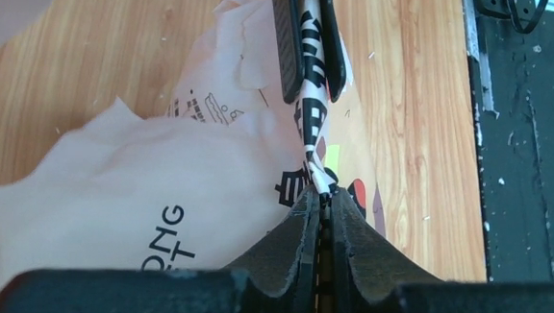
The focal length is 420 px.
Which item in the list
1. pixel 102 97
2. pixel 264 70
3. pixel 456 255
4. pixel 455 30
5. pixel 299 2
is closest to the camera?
pixel 299 2

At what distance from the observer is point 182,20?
31.2cm

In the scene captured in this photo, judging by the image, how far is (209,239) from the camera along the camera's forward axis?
5.47 inches

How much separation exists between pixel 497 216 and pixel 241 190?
0.885ft

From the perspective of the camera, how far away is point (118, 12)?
0.303m

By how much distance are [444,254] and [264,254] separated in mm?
264

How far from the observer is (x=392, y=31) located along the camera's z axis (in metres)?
0.353

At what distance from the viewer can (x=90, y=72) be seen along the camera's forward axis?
28.9 centimetres

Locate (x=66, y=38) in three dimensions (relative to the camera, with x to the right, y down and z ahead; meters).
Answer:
(-0.138, -0.078, 0.291)

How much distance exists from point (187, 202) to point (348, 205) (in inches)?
2.14

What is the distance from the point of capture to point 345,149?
199 millimetres

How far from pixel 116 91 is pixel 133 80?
0.043ft

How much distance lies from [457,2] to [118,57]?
30.5 cm

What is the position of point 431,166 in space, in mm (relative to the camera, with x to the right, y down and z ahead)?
(126, 8, 328)

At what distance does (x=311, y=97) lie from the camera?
13.7 cm

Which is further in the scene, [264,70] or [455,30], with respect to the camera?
[455,30]

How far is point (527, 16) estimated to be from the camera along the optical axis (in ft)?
1.260

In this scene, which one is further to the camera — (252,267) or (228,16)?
(228,16)

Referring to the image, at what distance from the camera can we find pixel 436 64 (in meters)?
0.355

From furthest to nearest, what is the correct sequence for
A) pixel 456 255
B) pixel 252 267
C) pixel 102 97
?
1. pixel 456 255
2. pixel 102 97
3. pixel 252 267

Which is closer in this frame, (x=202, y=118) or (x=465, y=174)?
(x=202, y=118)

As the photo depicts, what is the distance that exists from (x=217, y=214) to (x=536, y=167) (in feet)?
1.070

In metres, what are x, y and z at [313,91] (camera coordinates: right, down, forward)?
(0.012, -0.022, 0.138)
